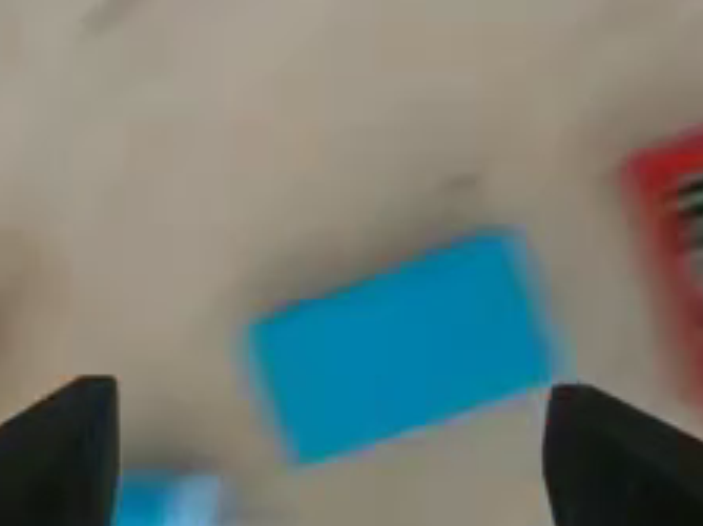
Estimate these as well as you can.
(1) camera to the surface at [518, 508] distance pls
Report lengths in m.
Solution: 0.251
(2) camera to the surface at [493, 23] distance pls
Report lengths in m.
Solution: 0.232
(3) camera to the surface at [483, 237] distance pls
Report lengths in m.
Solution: 0.231
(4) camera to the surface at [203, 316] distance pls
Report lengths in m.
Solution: 0.247
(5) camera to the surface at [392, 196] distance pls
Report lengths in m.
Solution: 0.239
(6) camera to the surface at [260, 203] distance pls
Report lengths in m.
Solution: 0.241
